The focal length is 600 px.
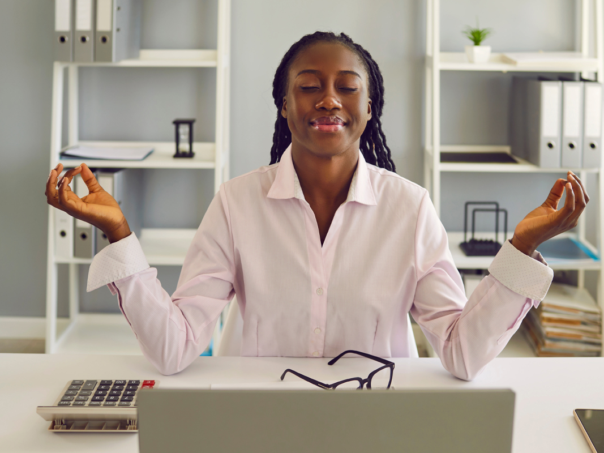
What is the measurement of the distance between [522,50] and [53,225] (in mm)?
2097

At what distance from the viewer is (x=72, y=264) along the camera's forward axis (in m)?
2.76

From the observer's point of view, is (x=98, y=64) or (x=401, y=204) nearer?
(x=401, y=204)

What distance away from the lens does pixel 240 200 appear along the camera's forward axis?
1.27 metres

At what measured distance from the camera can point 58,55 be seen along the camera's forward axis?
2.27 metres

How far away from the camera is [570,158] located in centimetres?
229

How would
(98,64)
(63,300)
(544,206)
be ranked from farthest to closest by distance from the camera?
1. (63,300)
2. (98,64)
3. (544,206)

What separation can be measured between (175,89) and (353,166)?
1609 mm

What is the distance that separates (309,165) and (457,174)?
5.41 feet

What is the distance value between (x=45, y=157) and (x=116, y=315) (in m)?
0.79

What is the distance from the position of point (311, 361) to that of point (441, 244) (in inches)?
14.0

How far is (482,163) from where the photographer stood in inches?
95.0

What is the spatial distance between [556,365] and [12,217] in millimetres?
2464

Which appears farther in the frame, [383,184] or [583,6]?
[583,6]

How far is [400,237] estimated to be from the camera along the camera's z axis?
122 centimetres

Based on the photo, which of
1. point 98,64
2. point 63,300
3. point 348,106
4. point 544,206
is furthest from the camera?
point 63,300

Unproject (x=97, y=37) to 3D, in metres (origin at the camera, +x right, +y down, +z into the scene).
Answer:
(-0.76, -0.70, 2.25)

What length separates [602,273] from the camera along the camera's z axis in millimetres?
2429

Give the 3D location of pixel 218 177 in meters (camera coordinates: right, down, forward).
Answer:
(-0.33, -0.19, 2.41)

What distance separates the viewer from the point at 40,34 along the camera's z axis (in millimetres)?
2607

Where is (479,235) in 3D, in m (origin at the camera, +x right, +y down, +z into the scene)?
(0.80, 0.04, 2.71)

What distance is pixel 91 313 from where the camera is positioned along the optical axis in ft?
9.38

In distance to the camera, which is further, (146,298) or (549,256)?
(549,256)
